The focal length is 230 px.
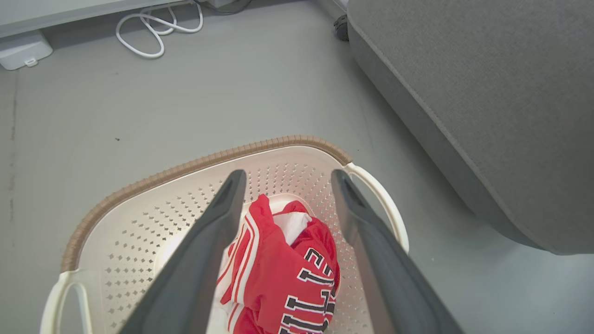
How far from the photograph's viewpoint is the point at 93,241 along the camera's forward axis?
0.645ft

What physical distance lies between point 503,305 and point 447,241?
5.42 inches

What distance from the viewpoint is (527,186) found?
0.269 meters

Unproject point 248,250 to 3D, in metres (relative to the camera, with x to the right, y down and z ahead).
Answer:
(-0.060, 0.110, 0.275)

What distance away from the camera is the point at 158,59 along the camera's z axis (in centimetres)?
47.7

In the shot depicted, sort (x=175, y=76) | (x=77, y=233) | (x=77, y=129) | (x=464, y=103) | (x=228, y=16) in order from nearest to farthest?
1. (x=77, y=233)
2. (x=464, y=103)
3. (x=77, y=129)
4. (x=175, y=76)
5. (x=228, y=16)

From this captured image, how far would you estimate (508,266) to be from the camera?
39.5 centimetres

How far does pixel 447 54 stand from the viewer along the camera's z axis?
307 mm

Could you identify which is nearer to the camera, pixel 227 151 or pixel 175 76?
pixel 227 151

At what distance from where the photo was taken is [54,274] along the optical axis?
289mm

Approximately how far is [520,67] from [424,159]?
254 mm

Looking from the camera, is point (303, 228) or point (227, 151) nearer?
point (227, 151)

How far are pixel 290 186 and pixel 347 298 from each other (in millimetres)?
169

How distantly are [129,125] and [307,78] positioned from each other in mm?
373

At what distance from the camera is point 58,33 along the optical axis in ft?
1.530

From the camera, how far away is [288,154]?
10.83 inches

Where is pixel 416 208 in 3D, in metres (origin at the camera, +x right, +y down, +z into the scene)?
(0.225, 0.090, 0.419)

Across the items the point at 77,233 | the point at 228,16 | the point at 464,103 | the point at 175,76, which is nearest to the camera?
the point at 77,233

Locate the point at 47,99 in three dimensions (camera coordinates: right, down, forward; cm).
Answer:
(-47.2, -11.5, 39.6)

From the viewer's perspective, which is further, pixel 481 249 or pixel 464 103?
pixel 481 249

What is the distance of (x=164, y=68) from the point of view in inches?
18.45

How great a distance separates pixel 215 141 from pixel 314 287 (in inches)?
11.75

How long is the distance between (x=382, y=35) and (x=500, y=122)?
233 mm
